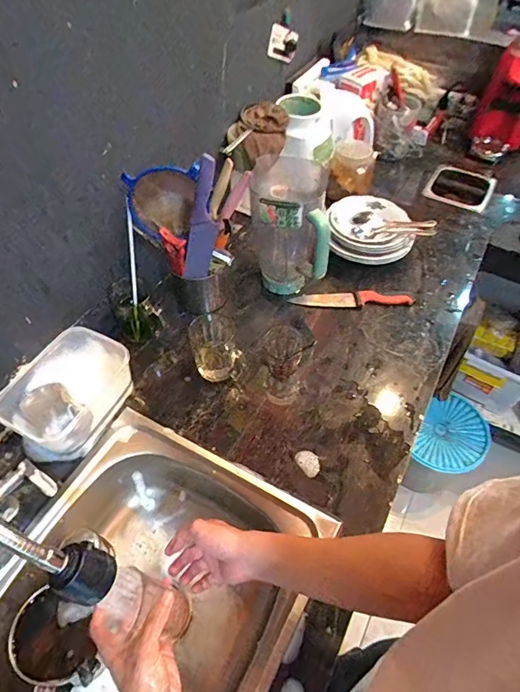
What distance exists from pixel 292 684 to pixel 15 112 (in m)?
0.771

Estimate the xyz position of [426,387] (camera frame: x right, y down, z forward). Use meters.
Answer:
(0.304, 0.076, 0.789)

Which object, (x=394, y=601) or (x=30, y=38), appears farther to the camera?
(x=30, y=38)

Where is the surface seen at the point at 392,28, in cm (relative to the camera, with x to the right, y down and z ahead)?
(38.9, -93.2, 127.6)

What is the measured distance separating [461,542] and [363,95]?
3.614 feet

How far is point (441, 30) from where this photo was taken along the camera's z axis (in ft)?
3.941

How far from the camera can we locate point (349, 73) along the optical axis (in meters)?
1.145

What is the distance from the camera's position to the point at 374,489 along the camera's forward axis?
0.667 meters

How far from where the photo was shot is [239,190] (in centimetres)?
95.6

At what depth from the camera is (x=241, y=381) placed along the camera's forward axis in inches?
32.05

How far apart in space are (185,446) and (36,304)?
0.323 metres

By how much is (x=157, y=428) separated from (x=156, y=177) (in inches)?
17.13

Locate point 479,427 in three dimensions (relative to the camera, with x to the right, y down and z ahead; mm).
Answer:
(715, 266, 1406)

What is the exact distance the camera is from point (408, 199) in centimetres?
119.6

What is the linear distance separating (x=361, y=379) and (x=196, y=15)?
67.7cm

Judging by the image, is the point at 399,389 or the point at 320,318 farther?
the point at 320,318

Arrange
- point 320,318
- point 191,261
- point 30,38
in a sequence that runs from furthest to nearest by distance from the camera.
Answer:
point 320,318
point 191,261
point 30,38

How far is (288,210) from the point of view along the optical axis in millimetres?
736

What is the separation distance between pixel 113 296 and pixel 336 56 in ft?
3.127

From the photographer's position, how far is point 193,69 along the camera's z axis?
777 mm

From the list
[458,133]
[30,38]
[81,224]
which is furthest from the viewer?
[458,133]

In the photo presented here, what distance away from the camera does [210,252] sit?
76.8 centimetres
